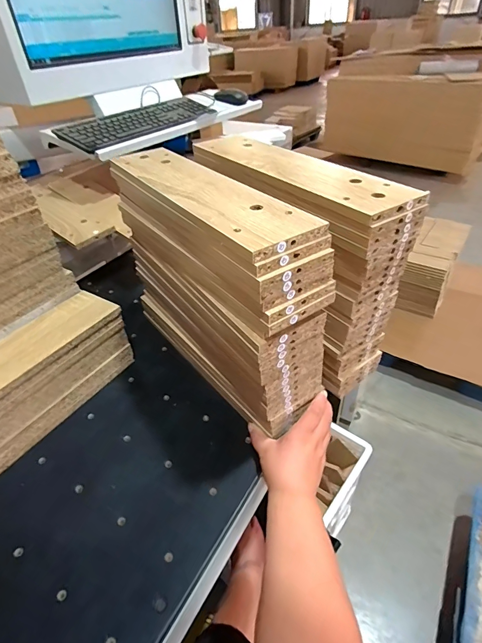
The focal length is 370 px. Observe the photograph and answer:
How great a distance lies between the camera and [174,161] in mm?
531

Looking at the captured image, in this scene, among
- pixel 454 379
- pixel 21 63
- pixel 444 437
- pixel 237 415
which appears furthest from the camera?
pixel 454 379

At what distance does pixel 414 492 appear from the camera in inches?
52.49

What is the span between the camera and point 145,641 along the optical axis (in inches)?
13.56

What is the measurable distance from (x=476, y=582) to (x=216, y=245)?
1150mm

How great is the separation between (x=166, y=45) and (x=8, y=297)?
93.2cm

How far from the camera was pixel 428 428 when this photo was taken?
149.5 centimetres

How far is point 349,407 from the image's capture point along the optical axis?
1.44 m

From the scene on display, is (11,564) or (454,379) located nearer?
(11,564)

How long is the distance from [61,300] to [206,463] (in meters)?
0.34

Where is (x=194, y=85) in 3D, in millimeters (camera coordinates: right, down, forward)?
(-161, -824, 1276)

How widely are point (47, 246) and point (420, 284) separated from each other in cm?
158.3

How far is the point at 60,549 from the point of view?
0.41 m

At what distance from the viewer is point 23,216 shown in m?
0.51

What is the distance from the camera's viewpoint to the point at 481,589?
3.080ft

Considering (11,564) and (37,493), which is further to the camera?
(37,493)

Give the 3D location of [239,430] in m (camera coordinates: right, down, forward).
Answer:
(-0.002, 0.153, 0.515)

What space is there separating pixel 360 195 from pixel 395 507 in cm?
126.5

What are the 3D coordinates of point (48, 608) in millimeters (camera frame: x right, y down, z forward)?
(-193, 287, 366)

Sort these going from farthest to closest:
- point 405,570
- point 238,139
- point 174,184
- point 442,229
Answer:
point 442,229
point 405,570
point 238,139
point 174,184

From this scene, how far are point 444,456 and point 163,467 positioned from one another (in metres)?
1.33

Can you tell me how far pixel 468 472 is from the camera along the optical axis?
1358 millimetres
